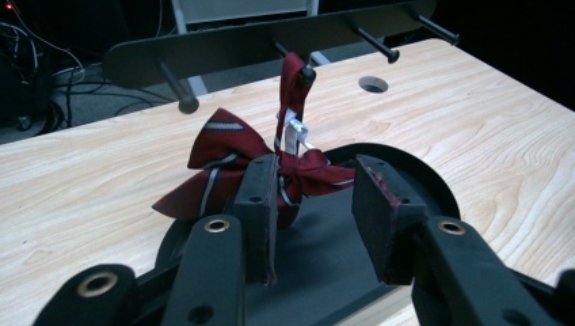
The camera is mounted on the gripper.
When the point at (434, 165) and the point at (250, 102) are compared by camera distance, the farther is the point at (250, 102).
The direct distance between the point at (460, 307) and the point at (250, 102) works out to 41.4 centimeters.
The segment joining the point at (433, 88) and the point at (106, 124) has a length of 50.1 centimeters.
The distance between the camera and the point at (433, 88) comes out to 49.0 centimeters.
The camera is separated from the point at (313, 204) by 32.1 centimeters.
